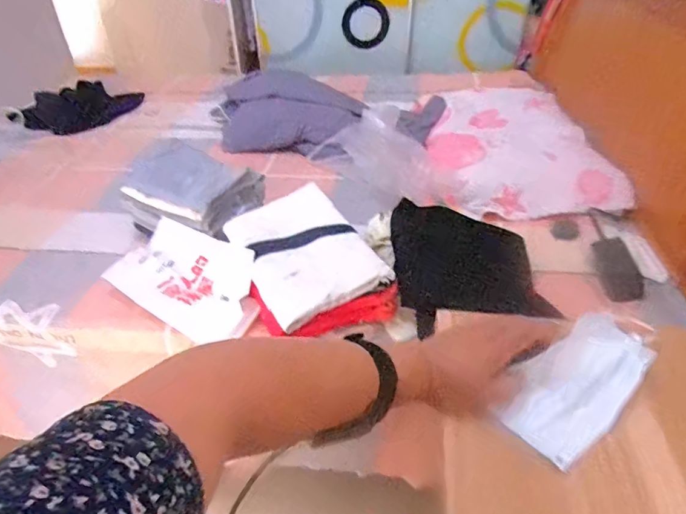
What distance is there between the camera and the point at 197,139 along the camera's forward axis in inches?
55.15

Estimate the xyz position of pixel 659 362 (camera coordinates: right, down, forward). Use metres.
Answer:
(0.295, 0.099, 0.468)

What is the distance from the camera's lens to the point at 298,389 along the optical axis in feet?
1.189

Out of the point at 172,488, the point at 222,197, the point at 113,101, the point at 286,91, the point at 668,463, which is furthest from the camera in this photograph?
the point at 113,101

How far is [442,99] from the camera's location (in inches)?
56.79

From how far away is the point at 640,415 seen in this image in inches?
17.24

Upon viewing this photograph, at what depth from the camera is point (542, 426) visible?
0.432 metres

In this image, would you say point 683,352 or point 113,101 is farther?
point 113,101

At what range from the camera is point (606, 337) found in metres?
0.486

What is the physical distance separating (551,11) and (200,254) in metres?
1.457

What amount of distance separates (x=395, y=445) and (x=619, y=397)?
714 mm

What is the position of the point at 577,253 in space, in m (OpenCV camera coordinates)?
(0.472, -0.009, 0.997)

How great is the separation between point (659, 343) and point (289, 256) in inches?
20.87

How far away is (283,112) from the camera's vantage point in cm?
138.2

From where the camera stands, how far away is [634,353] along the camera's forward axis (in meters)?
0.471

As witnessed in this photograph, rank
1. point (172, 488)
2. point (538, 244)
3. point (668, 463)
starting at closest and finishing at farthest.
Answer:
point (172, 488), point (668, 463), point (538, 244)

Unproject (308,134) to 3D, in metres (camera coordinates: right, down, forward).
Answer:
(-0.106, -0.366, 1.401)

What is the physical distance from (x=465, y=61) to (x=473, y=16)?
0.581 ft

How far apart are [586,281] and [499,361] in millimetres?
506

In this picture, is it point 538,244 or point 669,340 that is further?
point 538,244

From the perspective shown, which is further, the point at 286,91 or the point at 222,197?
the point at 286,91

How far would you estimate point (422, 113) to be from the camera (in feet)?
4.778

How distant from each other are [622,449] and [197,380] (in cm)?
35.6
